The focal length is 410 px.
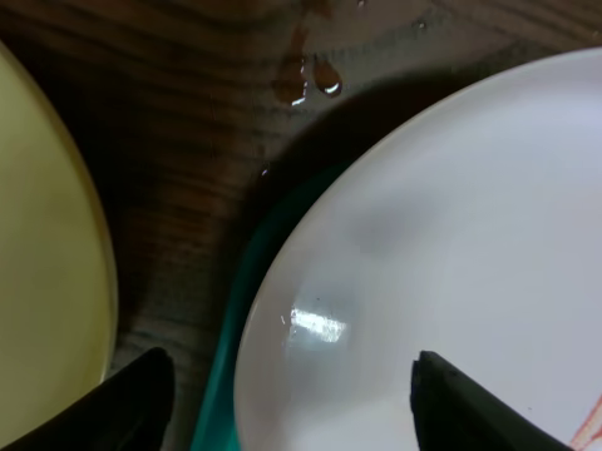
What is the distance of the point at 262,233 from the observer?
0.135 metres

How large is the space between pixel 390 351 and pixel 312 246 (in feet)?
0.167

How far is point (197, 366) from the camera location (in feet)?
0.479

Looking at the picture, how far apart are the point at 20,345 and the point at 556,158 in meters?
0.179

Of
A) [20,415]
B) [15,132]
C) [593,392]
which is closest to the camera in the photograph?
[15,132]

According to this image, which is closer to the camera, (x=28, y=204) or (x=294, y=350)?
(x=28, y=204)

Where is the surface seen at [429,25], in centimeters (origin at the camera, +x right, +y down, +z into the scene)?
(4.0, -6.3, 12.8)

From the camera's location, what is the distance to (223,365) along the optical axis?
0.141 m

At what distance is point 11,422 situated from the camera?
13.1 centimetres

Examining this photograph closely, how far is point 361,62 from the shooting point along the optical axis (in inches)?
5.04

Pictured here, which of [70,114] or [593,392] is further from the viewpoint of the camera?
[593,392]

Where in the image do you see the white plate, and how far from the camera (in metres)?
[493, 226], 0.136 metres

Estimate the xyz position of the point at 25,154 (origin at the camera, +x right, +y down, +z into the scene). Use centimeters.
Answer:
(-7.5, -1.9, 10.8)

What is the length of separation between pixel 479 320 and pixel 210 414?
4.03 inches

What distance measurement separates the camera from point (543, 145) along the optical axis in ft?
0.415

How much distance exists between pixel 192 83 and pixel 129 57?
0.76 inches

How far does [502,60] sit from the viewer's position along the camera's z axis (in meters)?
0.133

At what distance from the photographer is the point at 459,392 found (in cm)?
7.3
